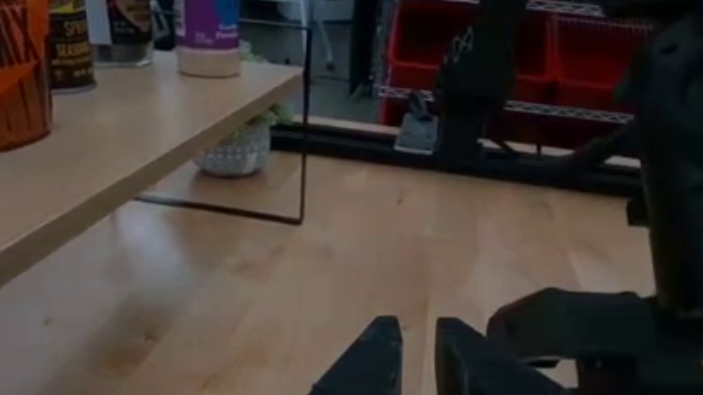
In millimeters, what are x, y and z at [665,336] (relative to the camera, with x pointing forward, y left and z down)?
(154, -90, 40)

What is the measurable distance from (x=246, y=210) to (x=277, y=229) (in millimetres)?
46

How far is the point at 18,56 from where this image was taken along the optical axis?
253 millimetres

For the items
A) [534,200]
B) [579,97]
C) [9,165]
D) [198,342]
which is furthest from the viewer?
[579,97]

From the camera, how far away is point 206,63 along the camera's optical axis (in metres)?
0.42

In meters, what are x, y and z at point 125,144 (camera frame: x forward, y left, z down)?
(0.271, 0.107, -0.024)

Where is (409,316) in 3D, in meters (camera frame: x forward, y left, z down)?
(0.407, -0.043, 0.088)

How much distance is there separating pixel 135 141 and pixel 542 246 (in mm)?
390

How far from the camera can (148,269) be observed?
1.441ft

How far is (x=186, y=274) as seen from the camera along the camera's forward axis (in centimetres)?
43.6

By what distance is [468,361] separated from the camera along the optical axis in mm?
82

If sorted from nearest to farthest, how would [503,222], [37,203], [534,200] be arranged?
1. [37,203]
2. [503,222]
3. [534,200]

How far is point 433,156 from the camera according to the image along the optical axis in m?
0.70

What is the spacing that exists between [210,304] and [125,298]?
0.06m

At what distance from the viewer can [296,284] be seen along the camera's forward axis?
0.43 meters

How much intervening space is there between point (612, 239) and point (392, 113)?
4.981ft

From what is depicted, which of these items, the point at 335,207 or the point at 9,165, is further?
the point at 335,207

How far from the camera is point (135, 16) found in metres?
0.42

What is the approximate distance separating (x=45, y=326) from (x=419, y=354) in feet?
0.81

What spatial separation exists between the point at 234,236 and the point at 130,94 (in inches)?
6.94

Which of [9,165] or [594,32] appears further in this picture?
[594,32]

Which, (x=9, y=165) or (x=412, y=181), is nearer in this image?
(x=9, y=165)

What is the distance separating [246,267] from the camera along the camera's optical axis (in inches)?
17.87
